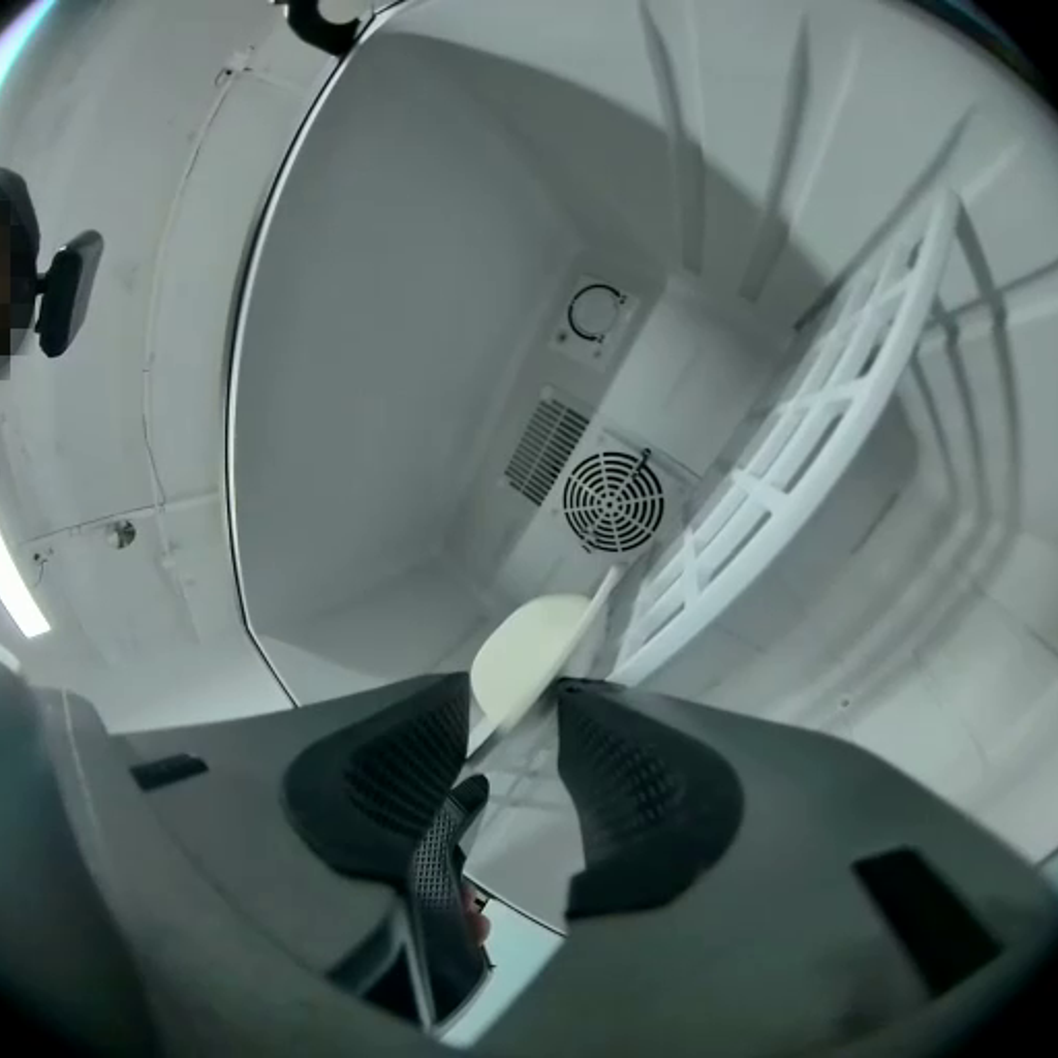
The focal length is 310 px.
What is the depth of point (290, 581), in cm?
20.1
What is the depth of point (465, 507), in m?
0.319
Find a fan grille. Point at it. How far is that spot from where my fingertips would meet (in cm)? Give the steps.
Where the fingertips would meet: at (487, 670), depth ≈ 10.7 cm
Fan grille: at (612, 499), depth ≈ 23.3 cm
Ahead = object depth − fingertip depth = 23.3 − 10.7 = 12.6 cm
Right of the fingertips ≈ 8.9 cm
Down from the fingertips ≈ -7.2 cm
Distance = √(ahead² + right² + down²) = √(12.6² + 8.9² + (-7.2)²) = 17.0 cm
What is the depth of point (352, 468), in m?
0.190
